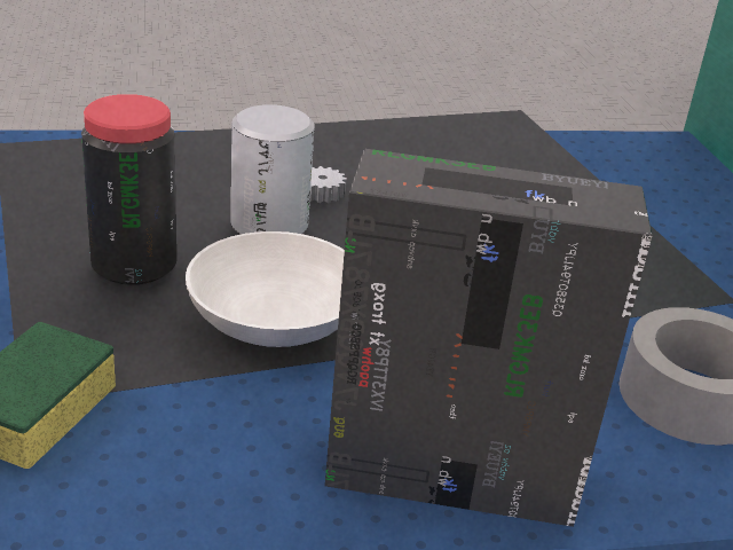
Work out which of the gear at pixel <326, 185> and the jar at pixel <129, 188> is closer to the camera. In the depth comparison of the gear at pixel <326, 185> and the jar at pixel <129, 188>, the closer one is the jar.
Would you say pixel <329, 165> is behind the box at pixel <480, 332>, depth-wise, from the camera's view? Yes.
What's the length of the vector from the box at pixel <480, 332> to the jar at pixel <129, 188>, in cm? Straight-line distance, the box at pixel <480, 332> to the jar at pixel <129, 188>: 34.8 cm.
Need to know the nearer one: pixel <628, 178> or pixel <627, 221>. Checking pixel <628, 178> against pixel <627, 221>, the one with less depth is pixel <627, 221>.
